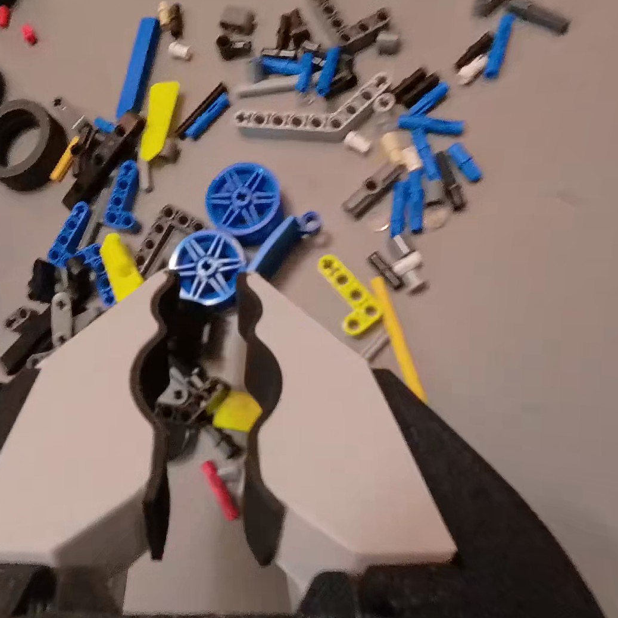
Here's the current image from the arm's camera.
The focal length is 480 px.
The estimated distance from the yellow perforated L-shaped beam at pixel (350, 294) to the grey counter at pixel (566, 312) is 7.2cm.
Point (136, 128) sits 20.6cm from the camera.
Ranking point (124, 260) and point (432, 514) by depth, the farther comes out as point (124, 260).
The camera sees the long yellow rod at pixel (396, 340) at a depth of 18.5cm.
In camera coordinates, the short red axle at pixel (220, 490) has a depth of 17.6cm.
The camera sees the yellow perforated L-shaped beam at pixel (350, 294) at a depth of 18.9cm.
